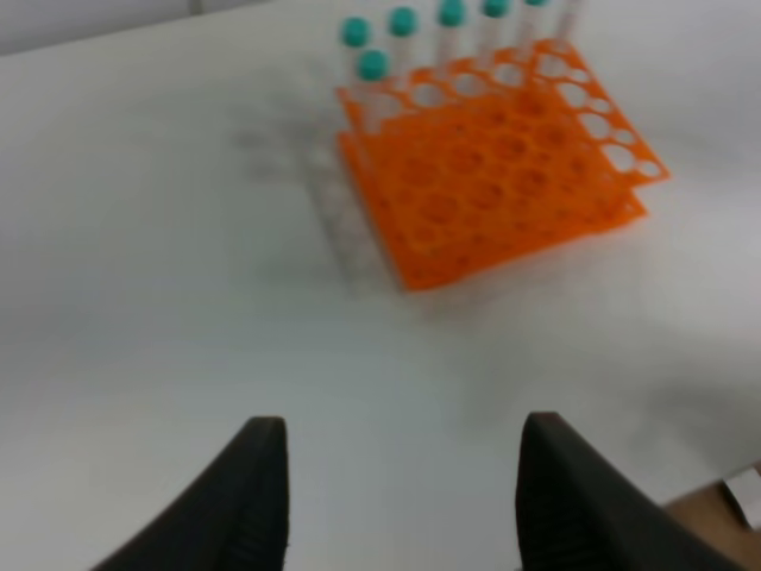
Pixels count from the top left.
Question: sideways offset the test tube rack at (500, 168) vs gripper
(Unit: cm) Round it. Reply in plain English.
Answer: That's 8 centimetres right.

Question: Along the approach direction, how far must the gripper still advance to reach the test tube rack at (500, 168)? (Unit: cm) Round it. Reply in plain English.
Answer: Estimated 42 centimetres.

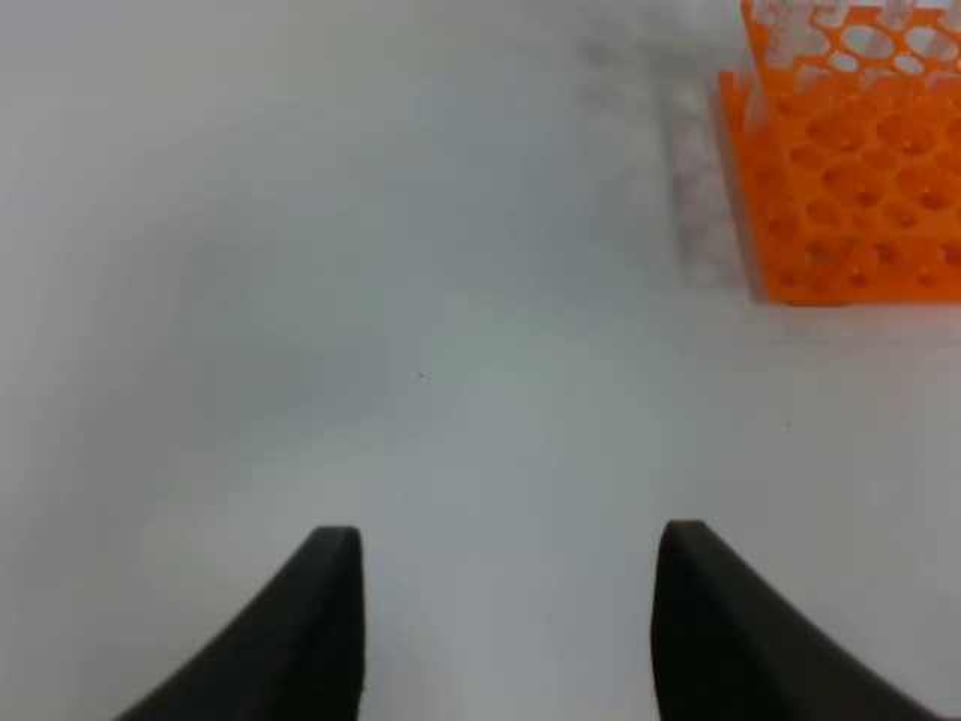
Question: sideways offset the rack at (856, 167) vs gripper
(Unit: cm) Round it. Reply in plain English.
Answer: That's 18 centimetres right.

Question: Along the approach direction, how far must the gripper still advance to reach the rack at (856, 167)? (Unit: cm) Round it. Reply in plain English.
Answer: Estimated 35 centimetres.

